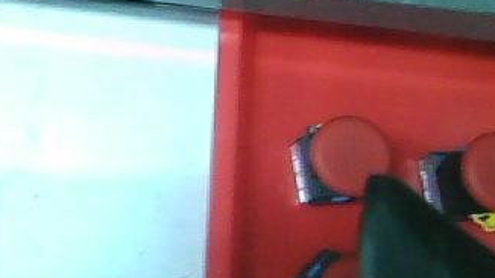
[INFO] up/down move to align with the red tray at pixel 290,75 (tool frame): down by 10 cm
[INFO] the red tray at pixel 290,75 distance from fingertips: 33 cm
